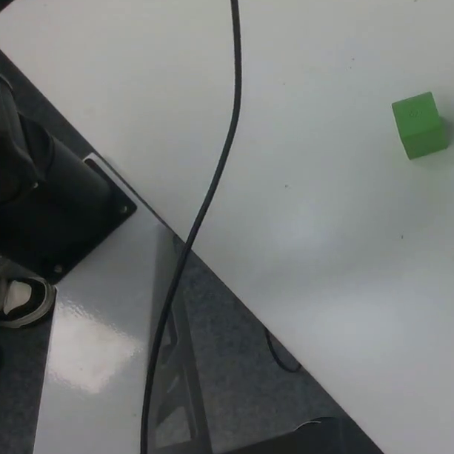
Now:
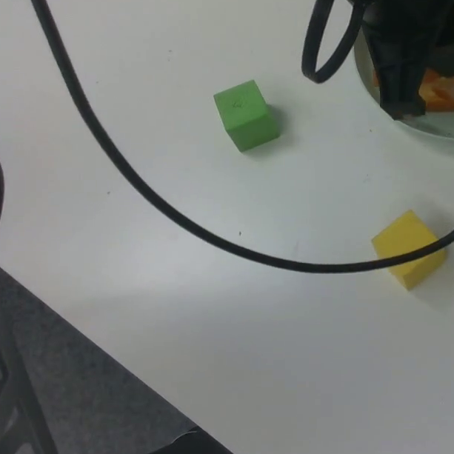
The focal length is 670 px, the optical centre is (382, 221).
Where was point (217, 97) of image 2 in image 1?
[395, 106]
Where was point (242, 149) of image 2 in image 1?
[412, 156]
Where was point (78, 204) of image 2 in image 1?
[258, 193]
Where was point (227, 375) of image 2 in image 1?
[379, 371]
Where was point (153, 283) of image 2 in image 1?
[318, 274]
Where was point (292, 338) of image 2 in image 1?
[445, 345]
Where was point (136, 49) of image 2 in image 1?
[322, 56]
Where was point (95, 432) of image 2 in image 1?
[225, 407]
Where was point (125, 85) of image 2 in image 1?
[309, 88]
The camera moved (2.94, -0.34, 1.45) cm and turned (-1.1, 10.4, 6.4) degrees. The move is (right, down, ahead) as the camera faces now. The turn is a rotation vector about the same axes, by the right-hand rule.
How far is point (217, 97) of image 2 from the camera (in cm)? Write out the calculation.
Same point in image 1: (395, 106)
Lens distortion: small
Corrected for the turn = (395, 106) rotated by (1.1, -10.4, -6.4) degrees = (259, 97)
Shift in x = 259 − 217 = 42 px
Pixels from centre = 259 − 382 = -123 px
Depth = (focal length × move right − pixels from centre × move ahead) / shift = (670 × 2.94 − (-123) × 1.45) / 42 = (1969.8 − (-178.35)) / 42 = 2148.15 / 42 = 51.1 cm
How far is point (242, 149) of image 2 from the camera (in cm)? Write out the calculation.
Same point in image 1: (412, 156)
Lens distortion: small
Corrected for the turn = (412, 156) rotated by (1.1, -10.4, -6.4) degrees = (282, 146)
Shift in x = 282 − 242 = 40 px
Pixels from centre = 282 − 382 = -100 px
Depth = (focal length × move right − pixels from centre × move ahead) / shift = (670 × 2.94 − (-100) × 1.45) / 40 = (1969.8 − (-145)) / 40 = 2114.8 / 40 = 52.9 cm
